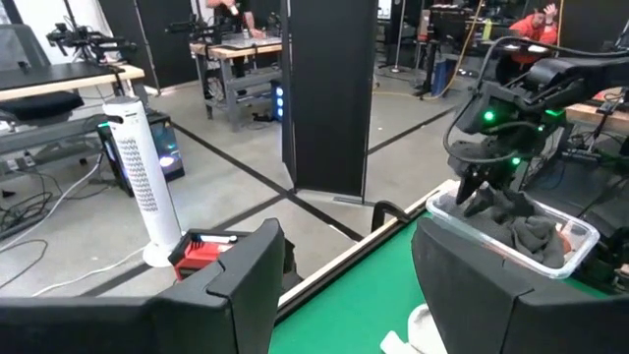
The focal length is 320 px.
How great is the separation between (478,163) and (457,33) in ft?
12.57

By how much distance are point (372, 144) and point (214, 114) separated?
2.08 metres

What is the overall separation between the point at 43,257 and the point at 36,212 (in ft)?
1.92

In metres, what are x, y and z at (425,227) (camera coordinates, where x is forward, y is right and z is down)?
(0.095, 0.032, 0.014)

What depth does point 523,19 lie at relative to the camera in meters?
3.49

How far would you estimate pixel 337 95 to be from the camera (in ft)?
6.45

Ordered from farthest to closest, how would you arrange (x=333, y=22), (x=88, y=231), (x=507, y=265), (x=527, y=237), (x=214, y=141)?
(x=214, y=141) → (x=88, y=231) → (x=333, y=22) → (x=527, y=237) → (x=507, y=265)

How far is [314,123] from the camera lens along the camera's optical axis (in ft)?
6.91

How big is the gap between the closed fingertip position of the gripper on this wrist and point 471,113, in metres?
0.45

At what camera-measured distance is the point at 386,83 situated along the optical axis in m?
5.14

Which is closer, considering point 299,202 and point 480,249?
point 480,249

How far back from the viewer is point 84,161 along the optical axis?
300.8 cm

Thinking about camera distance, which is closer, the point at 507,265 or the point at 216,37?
the point at 507,265

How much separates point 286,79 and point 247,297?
216.1 cm

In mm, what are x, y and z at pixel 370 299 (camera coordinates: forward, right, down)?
(619, 102, 233)

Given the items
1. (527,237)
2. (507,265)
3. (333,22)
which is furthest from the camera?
(333,22)

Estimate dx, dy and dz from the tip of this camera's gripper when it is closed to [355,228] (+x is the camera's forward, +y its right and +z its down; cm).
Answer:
(196.6, 23.4, 29.7)

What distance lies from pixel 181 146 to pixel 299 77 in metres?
1.80

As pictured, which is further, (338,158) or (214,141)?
(214,141)

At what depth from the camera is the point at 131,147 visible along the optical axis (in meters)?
1.55

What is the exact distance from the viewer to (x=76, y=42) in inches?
97.88

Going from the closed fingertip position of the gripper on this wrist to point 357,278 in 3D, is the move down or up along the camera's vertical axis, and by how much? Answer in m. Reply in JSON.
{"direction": "down", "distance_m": 0.187}

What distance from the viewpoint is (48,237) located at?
212.6 centimetres

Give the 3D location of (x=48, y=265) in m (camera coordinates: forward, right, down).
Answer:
(1.895, -1.623, 0.517)

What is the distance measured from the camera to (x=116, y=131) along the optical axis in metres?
1.50

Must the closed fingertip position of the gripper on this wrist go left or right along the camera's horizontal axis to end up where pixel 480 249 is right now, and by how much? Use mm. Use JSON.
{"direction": "right", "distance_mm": 30}

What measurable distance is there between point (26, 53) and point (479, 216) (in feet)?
12.32
